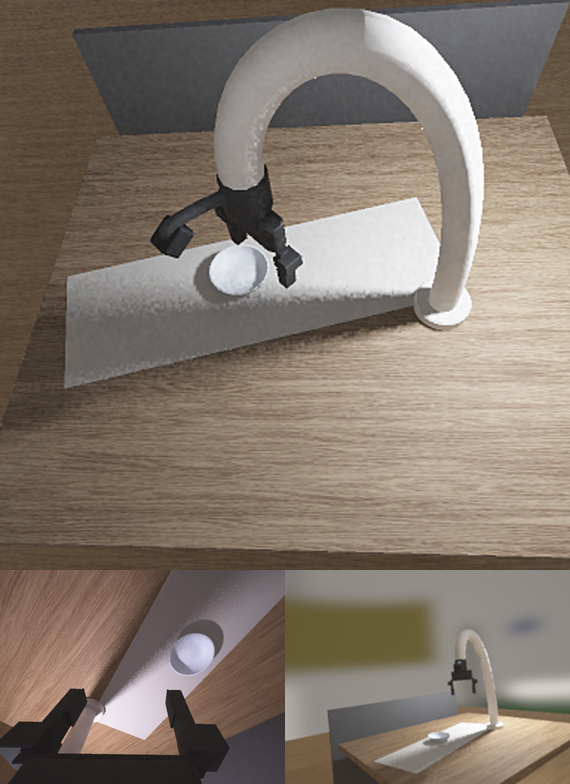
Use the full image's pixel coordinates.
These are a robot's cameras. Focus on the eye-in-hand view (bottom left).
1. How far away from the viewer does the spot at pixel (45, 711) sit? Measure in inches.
17.5 inches.
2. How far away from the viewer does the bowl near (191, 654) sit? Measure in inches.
13.1 inches.
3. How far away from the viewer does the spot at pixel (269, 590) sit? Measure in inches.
10.5 inches.
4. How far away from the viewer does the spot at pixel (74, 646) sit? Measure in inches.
13.0 inches.
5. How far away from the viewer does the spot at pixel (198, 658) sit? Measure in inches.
13.2 inches.
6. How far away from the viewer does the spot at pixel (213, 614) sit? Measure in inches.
11.4 inches.
